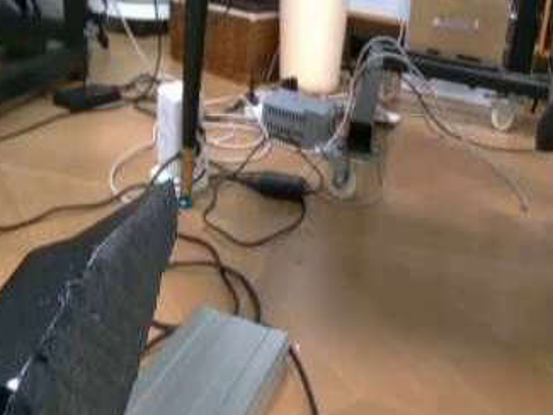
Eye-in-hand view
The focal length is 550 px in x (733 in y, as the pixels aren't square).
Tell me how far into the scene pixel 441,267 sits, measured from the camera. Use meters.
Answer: 0.999 meters.
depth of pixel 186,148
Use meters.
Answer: 1.087 meters.
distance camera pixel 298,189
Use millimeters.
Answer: 1184 millimeters.
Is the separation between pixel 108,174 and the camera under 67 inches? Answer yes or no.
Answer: Yes.
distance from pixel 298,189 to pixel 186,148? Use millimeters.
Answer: 246 millimeters.
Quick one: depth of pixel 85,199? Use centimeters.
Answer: 112.1 centimeters.
